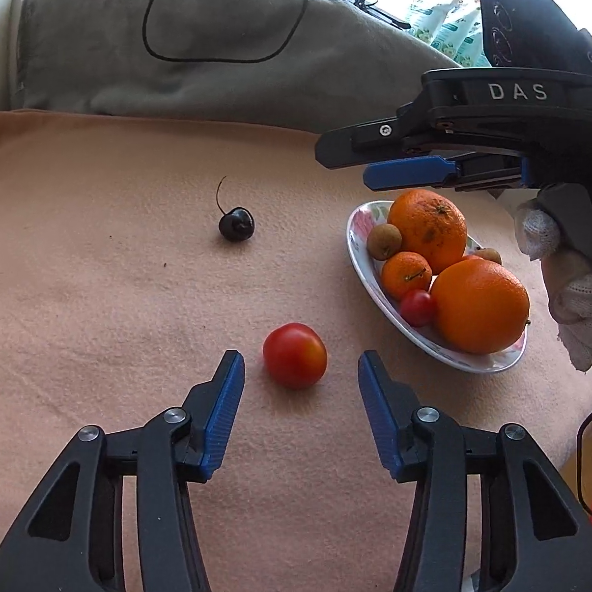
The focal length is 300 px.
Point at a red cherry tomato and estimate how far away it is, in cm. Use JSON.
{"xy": [295, 355], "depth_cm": 14.0}
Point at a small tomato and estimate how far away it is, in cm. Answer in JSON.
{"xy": [417, 307], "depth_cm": 18.4}
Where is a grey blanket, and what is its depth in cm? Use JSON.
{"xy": [209, 88], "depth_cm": 26.7}
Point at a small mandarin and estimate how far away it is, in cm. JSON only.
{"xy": [406, 275], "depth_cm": 19.9}
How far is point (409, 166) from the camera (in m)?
0.172
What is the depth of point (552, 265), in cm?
11.1
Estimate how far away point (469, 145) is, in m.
0.098
